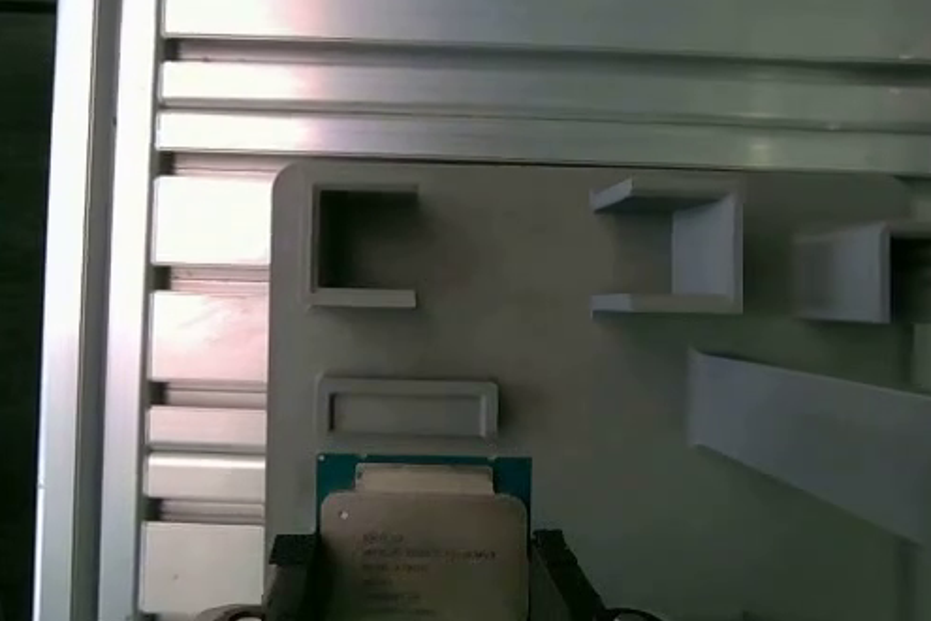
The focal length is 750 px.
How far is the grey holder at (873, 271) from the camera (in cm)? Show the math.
Real size: about 2.9 cm
Edge pixels: (886, 222), (886, 322)
Apparent size = 322 - 222 = 100 px
Depth = focal length * real size / apparent size = 750 * 2.9 / 100 = 21.8 cm
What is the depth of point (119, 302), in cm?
25.9
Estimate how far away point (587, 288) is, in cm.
25.1
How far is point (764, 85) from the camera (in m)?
0.26
